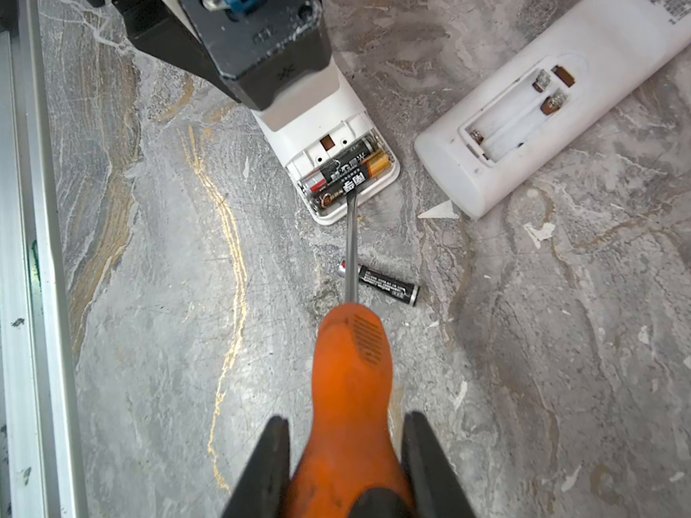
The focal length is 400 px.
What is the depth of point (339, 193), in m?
0.211
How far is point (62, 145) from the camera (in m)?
0.260
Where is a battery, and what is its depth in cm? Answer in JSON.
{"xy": [375, 165], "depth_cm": 20.9}
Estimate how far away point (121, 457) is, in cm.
21.4
